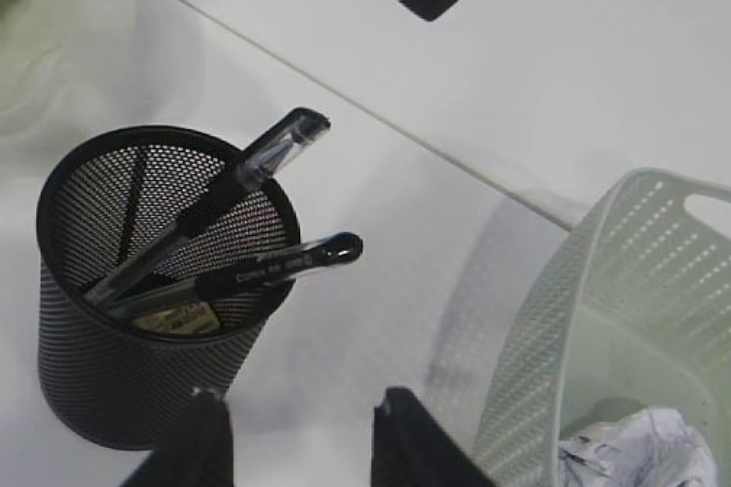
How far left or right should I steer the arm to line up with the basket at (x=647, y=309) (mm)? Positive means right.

193

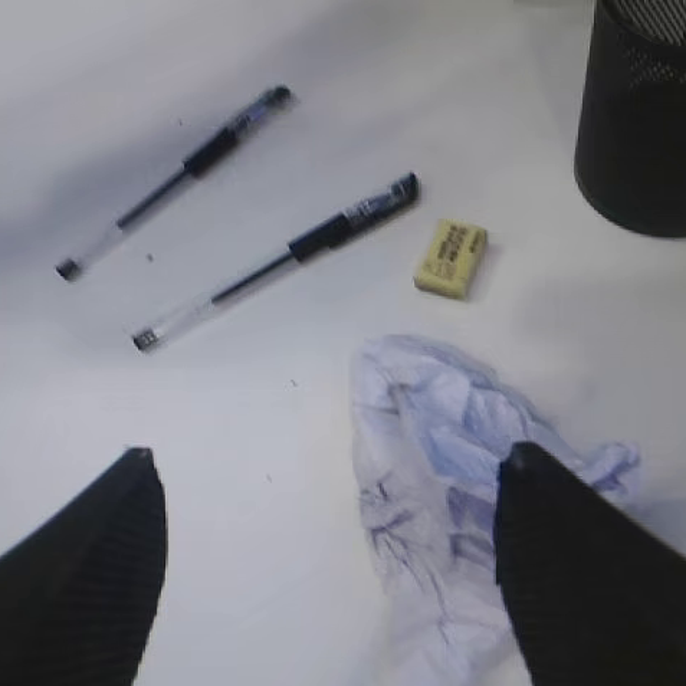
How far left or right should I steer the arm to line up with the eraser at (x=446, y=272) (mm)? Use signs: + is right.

54

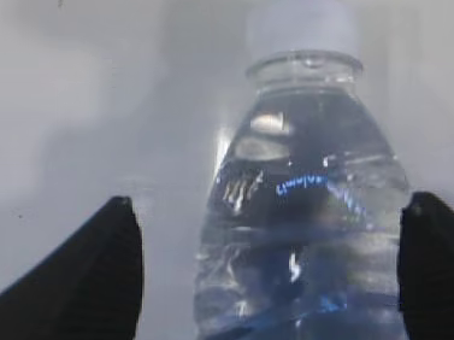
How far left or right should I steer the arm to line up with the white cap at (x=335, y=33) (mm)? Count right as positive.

25

